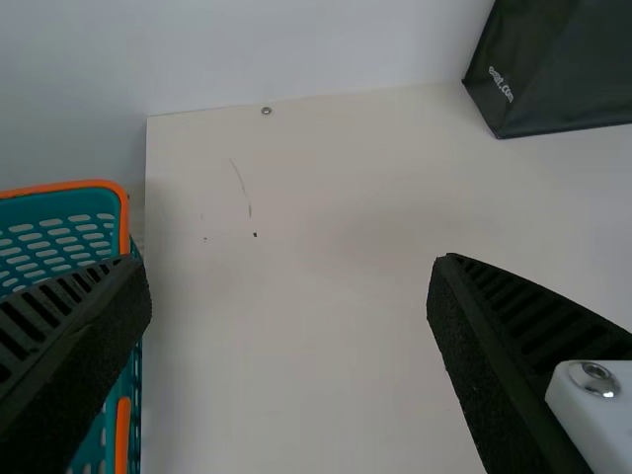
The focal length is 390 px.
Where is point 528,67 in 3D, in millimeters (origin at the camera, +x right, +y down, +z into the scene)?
(263, -202, 472)

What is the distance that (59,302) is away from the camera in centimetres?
9.1

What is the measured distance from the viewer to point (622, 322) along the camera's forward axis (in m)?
0.411

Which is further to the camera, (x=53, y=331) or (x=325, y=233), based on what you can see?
(x=325, y=233)

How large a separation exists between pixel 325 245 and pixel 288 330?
0.107m

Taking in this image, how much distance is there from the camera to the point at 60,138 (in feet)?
1.784

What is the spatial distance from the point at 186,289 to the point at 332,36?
1.208 ft

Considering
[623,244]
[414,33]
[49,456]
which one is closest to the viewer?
[49,456]

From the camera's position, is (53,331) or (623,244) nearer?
(53,331)

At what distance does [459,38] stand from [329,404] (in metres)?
0.512

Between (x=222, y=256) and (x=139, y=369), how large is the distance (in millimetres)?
141

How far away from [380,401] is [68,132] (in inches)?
21.19

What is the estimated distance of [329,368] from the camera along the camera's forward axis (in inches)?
14.86

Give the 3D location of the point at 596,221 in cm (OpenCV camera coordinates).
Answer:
(35.1, -1.1, 47.7)

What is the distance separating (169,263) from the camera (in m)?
0.431

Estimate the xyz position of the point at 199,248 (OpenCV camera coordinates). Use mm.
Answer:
(-133, 20, 441)

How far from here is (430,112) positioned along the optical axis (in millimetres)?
567

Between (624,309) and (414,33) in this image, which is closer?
(624,309)

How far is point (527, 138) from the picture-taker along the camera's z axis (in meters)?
0.546

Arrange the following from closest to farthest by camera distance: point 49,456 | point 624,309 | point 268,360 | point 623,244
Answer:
1. point 49,456
2. point 268,360
3. point 624,309
4. point 623,244

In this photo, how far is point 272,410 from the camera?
357 mm

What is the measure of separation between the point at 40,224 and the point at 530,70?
0.626 m

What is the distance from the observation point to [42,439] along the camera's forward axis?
0.228 feet
